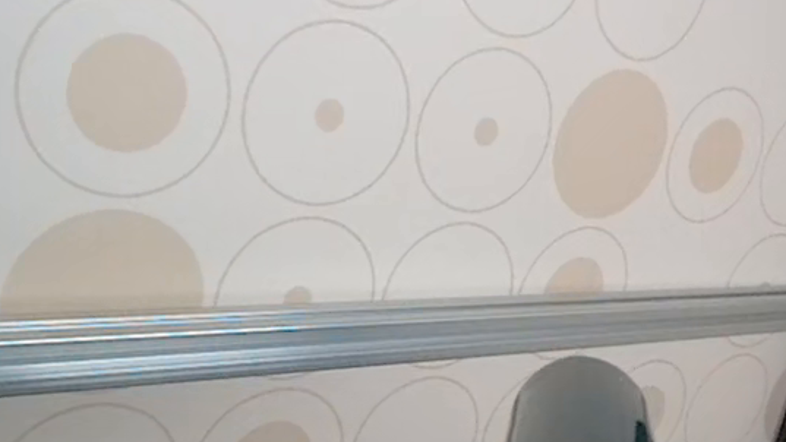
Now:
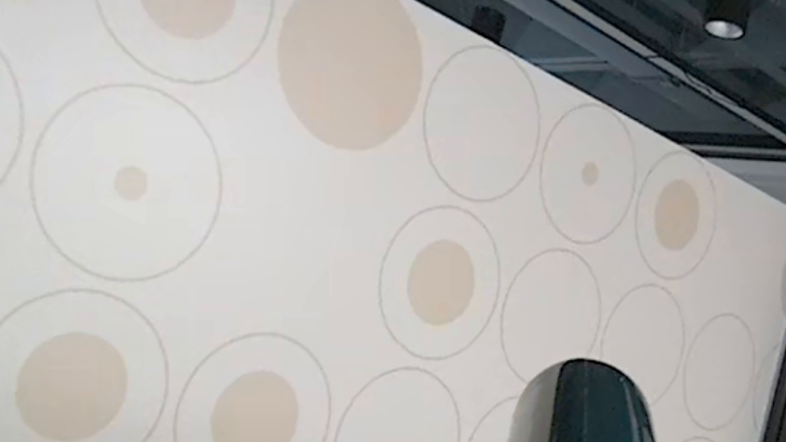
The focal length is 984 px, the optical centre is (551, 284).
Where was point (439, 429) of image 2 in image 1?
out of view
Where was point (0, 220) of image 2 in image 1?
out of view
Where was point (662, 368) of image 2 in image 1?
out of view
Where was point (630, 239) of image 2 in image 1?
out of view
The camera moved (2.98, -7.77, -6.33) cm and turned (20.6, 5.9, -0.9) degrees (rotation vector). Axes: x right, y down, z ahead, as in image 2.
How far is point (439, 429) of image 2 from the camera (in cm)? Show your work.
Same point in image 1: out of view, so can't triangulate
Depth by eye ≈ 72.7 cm
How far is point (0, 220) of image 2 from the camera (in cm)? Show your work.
Same point in image 1: out of view, so can't triangulate
Depth by eye ≈ 51.8 cm
